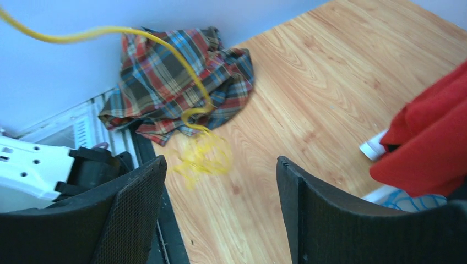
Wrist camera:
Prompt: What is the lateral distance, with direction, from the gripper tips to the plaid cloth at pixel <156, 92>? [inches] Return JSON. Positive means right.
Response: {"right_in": -6}

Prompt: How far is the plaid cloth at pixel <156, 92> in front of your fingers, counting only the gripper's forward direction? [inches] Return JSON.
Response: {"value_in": 11}

